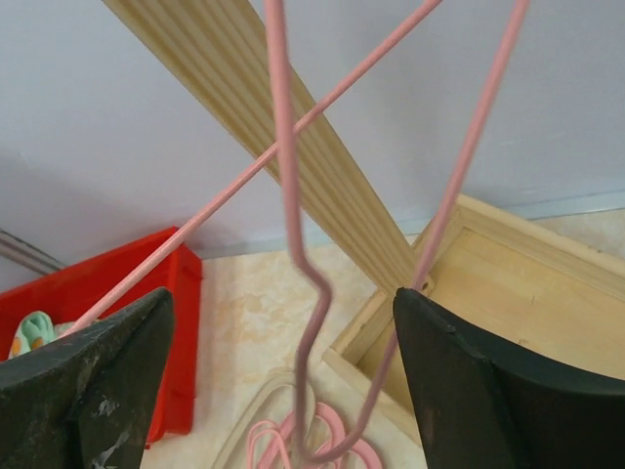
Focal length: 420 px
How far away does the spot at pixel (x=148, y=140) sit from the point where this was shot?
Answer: The spot at pixel (x=148, y=140) appears at a camera distance of 49.7 centimeters.
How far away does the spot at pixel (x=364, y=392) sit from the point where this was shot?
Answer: The spot at pixel (x=364, y=392) appears at a camera distance of 40.7 centimeters.
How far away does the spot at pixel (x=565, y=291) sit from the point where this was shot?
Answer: The spot at pixel (x=565, y=291) appears at a camera distance of 42.1 centimeters.
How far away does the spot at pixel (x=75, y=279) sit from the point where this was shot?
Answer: The spot at pixel (x=75, y=279) appears at a camera distance of 68.8 centimeters.
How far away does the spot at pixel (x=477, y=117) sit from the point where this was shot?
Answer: The spot at pixel (x=477, y=117) appears at a camera distance of 40.7 centimeters.
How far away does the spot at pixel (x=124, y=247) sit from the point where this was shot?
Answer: The spot at pixel (x=124, y=247) appears at a camera distance of 64.7 centimeters.
